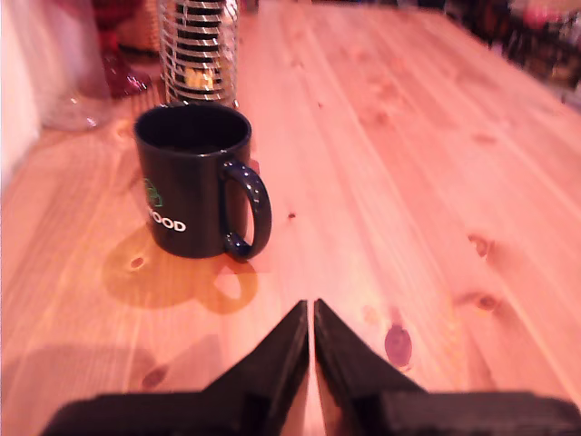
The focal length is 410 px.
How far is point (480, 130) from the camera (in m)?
0.566
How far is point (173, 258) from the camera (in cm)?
32.7
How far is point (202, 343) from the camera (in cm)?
27.2
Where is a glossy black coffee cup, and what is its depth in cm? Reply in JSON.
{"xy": [201, 181], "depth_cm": 28.2}
